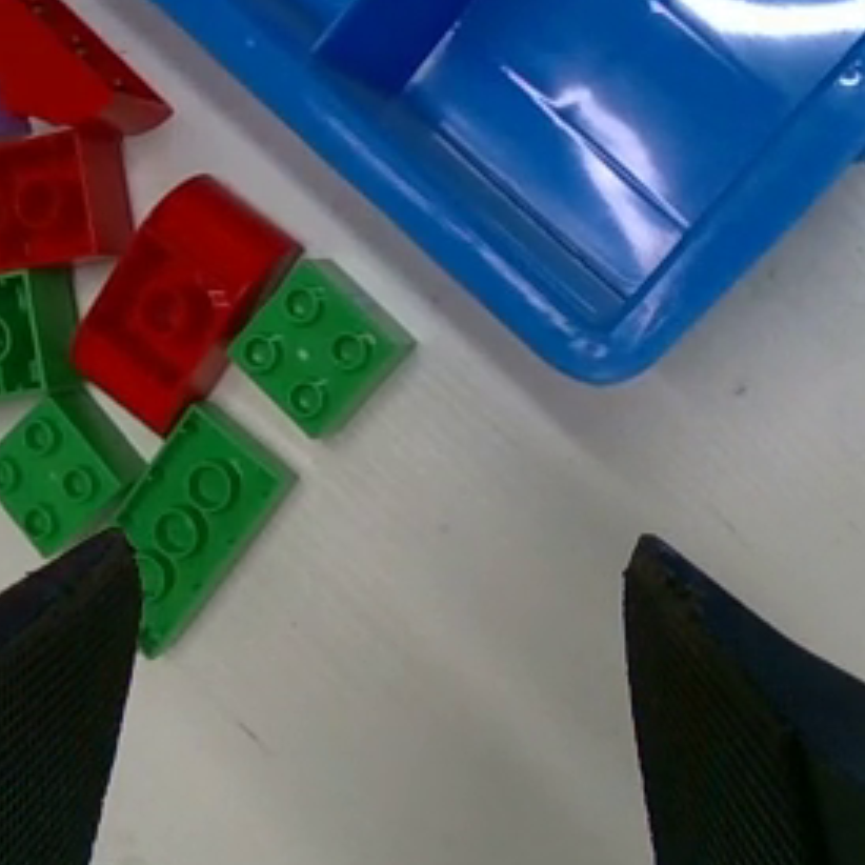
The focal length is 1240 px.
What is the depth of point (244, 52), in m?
0.227
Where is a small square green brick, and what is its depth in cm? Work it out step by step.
Location: (61, 468)
Endpoints: (16, 518), (112, 422)
Size in the image = sqrt((112 - 16)^2 + (518 - 422)^2) = 136 px
True size ≈ 3.5 cm
Distance from the camera = focal length * true size / size in the image = 1240 * 3.5 / 136 = 31.9 cm
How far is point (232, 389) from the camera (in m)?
0.325
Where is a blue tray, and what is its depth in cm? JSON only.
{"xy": [595, 77], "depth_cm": 28.8}
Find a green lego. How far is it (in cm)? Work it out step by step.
Location: (320, 342)
Endpoints: (269, 395), (367, 297)
Size in the image = sqrt((367 - 269)^2 + (395 - 297)^2) = 139 px
True size ≈ 3.4 cm
Distance from the camera = focal length * true size / size in the image = 1240 * 3.4 / 139 = 30.3 cm
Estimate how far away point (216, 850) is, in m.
0.344
